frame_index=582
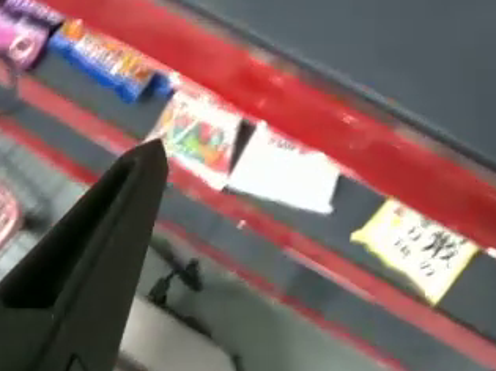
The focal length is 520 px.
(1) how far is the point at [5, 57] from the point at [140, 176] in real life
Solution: 76.1 centimetres
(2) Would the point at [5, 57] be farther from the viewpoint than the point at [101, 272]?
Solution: yes
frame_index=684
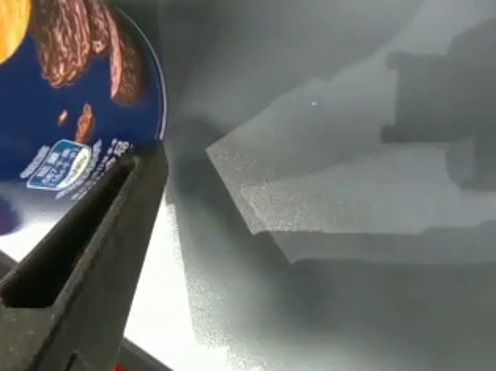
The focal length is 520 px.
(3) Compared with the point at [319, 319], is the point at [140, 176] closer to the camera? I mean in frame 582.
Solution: yes
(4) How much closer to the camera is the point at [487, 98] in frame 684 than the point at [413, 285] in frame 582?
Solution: 49.0 centimetres
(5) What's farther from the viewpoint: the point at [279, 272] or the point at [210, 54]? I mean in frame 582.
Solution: the point at [279, 272]
